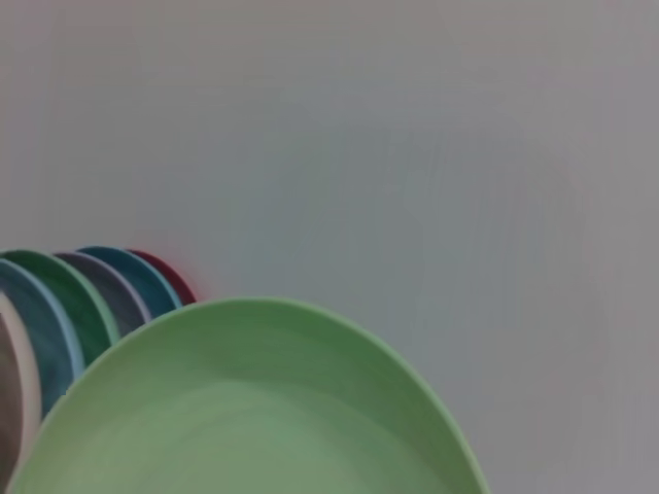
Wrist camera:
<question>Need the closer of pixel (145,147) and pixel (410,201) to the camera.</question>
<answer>Pixel (410,201)</answer>
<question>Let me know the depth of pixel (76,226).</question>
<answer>0.530 m</answer>
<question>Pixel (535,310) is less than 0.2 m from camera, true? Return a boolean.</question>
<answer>False</answer>
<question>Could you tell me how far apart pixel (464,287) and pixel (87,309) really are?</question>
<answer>0.256 m</answer>
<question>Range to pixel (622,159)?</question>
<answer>0.380 m</answer>
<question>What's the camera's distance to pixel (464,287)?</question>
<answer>0.421 m</answer>
